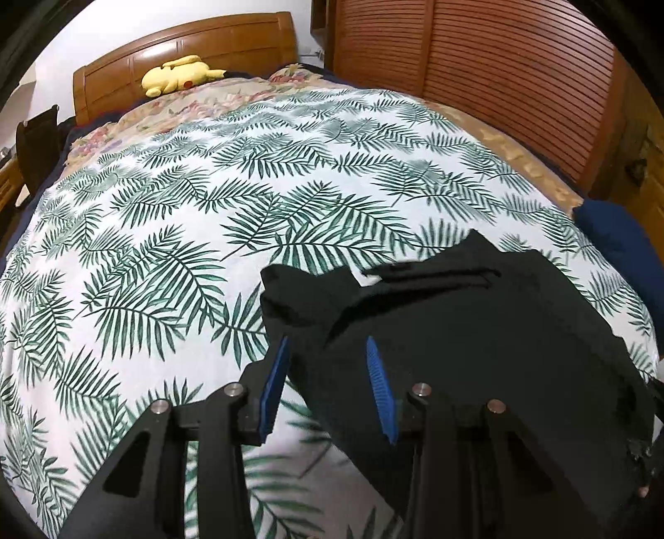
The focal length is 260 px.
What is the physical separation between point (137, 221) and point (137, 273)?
0.375 ft

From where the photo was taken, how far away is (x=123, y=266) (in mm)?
228

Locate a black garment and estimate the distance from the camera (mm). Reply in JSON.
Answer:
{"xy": [477, 328], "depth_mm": 166}

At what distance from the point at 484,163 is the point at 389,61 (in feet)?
2.61

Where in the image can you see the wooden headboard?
(187, 46)

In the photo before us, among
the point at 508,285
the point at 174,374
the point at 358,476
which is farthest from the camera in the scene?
the point at 508,285

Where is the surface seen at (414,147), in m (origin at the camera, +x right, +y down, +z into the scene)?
(0.158, -0.241, 0.416)

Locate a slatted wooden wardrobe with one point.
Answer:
(498,75)

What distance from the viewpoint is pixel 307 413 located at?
15.5 cm

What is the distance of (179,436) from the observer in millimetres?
58

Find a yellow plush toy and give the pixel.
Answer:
(179, 75)

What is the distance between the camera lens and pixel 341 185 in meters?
0.33

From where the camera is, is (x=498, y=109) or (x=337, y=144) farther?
(x=498, y=109)

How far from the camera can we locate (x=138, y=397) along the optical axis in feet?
0.47

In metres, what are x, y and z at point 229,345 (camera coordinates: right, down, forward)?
(-0.079, 0.055, 0.185)

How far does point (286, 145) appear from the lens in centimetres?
40.7

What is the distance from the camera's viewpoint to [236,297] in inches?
8.42

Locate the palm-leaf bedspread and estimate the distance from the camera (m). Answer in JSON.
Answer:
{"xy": [166, 232], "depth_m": 0.266}

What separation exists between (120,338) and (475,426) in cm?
26.7

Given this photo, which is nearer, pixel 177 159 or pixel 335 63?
pixel 177 159

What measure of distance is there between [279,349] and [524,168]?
0.55m

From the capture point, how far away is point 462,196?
12.96 inches
